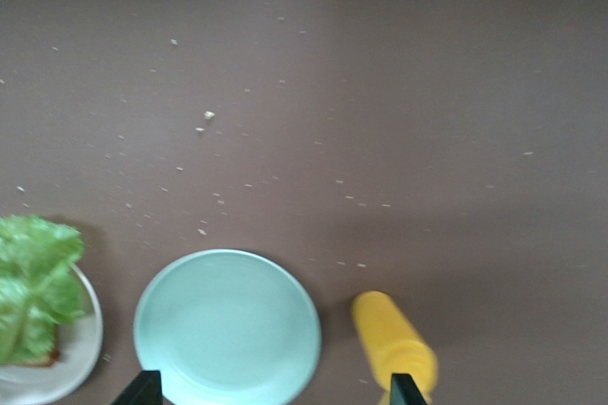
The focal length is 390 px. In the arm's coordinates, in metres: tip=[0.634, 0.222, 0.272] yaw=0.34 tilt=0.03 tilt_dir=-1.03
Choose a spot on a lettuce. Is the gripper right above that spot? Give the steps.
Lettuce: at (21, 284)
Going straight down, the gripper lands at: (292, 257)
Gap right in the picture ≈ -0.268 m
Gap up in the picture ≈ -0.015 m
Picture right, in the arm's axes = (cos(yaw), sin(yaw)) = (cos(0.34), sin(0.34)) = (0.943, 0.333)
Picture up, in the arm's axes = (-sin(yaw), cos(yaw)) = (-0.333, 0.943)
Move = gap right × picture right + gap up × picture up = -0.268 × (0.943, 0.333) + (-0.015) × (-0.333, 0.943) = (-0.248, -0.103) m
Goal = tip + move = (0.634, 0.222) + (-0.248, -0.103) = (0.386, 0.119) m
Length of the move = √((-0.248)² + (-0.103)²) = 0.269 m
Lined up (within 0.02 m)? 0.269 ≥ 0.02, so no
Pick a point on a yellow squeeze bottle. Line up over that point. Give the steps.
Yellow squeeze bottle: at (393, 345)
Going straight down, the gripper lands at: (292, 257)
Gap right in the picture ≈ 0.082 m
Gap up in the picture ≈ -0.046 m
Picture right, in the arm's axes = (cos(yaw), sin(yaw)) = (cos(0.34), sin(0.34)) = (0.943, 0.333)
Picture up, in the arm's axes = (-sin(yaw), cos(yaw)) = (-0.333, 0.943)
Move = gap right × picture right + gap up × picture up = 0.082 × (0.943, 0.333) + (-0.046) × (-0.333, 0.943) = (0.093, -0.016) m
Goal = tip + move = (0.634, 0.222) + (0.093, -0.016) = (0.727, 0.206) m
Length of the move = √(0.093² + (-0.016)²) = 0.094 m
Lined up already (within 0.02 m)? 0.094 ≥ 0.02, so no
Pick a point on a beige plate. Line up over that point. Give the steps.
Beige plate: at (72, 370)
Going straight down, the gripper lands at: (292, 257)
Gap right in the picture ≈ -0.247 m
Gap up in the picture ≈ -0.122 m
Picture right, in the arm's axes = (cos(yaw), sin(yaw)) = (cos(0.34), sin(0.34)) = (0.943, 0.333)
Picture up, in the arm's axes = (-sin(yaw), cos(yaw)) = (-0.333, 0.943)
Move = gap right × picture right + gap up × picture up = -0.247 × (0.943, 0.333) + (-0.122) × (-0.333, 0.943) = (-0.192, -0.197) m
Goal = tip + move = (0.634, 0.222) + (-0.192, -0.197) = (0.442, 0.025) m
Length of the move = √((-0.192)² + (-0.197)²) = 0.275 m
Lined up already (within 0.02 m)? 0.275 ≥ 0.02, so no
